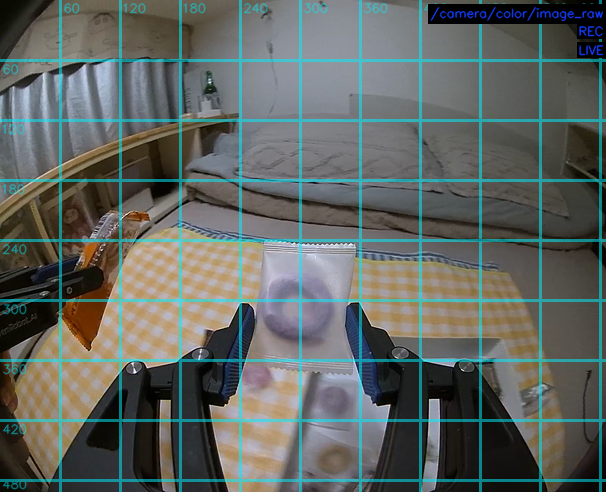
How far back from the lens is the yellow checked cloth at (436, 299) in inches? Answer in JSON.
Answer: {"value_in": 15.2}
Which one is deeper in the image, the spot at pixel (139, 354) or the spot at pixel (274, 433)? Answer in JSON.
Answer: {"value": "spot at pixel (139, 354)"}
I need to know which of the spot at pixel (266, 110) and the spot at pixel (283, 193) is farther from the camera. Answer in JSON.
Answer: {"value": "spot at pixel (266, 110)"}
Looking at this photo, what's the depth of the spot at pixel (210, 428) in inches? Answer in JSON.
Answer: {"value_in": 1.8}
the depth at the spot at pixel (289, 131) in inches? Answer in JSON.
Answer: {"value_in": 31.3}
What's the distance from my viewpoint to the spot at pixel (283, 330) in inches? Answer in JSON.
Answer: {"value_in": 4.6}
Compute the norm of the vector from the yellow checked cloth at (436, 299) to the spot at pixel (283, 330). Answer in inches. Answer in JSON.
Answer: {"value_in": 15.3}
